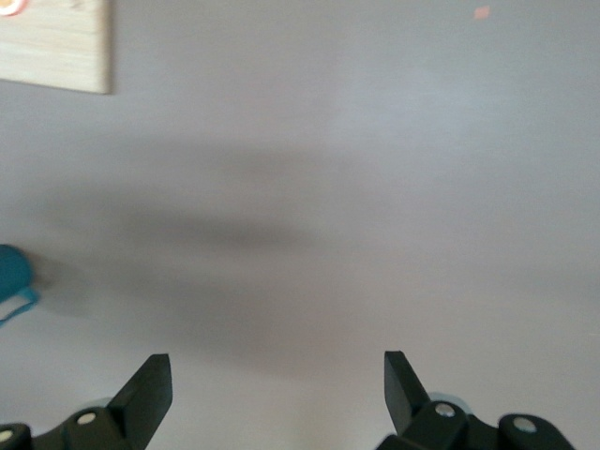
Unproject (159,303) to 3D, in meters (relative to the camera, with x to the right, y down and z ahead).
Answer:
(-0.201, 0.108, 0.510)

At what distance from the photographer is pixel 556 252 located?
1.427 ft

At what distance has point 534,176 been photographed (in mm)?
416

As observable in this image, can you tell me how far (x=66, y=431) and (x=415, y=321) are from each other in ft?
1.442

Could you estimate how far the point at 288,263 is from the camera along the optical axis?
0.475m

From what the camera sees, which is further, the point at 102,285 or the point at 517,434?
the point at 102,285

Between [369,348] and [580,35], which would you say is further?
[369,348]

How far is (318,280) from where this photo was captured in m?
0.476

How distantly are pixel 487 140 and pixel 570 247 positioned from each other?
16.7 cm

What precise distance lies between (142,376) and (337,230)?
34.7 centimetres

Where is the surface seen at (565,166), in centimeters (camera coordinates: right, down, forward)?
(30.1, -6.9, 41.0)

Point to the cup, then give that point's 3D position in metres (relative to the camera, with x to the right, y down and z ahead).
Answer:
(11, 277), at (-0.391, 0.069, 0.484)

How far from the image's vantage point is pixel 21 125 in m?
0.464

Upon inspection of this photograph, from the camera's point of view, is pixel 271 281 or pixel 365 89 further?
pixel 271 281

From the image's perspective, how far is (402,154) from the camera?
0.426 meters

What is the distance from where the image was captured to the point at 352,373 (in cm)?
50.6

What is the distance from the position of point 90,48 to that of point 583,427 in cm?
79.4

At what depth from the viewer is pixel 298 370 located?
1.685ft
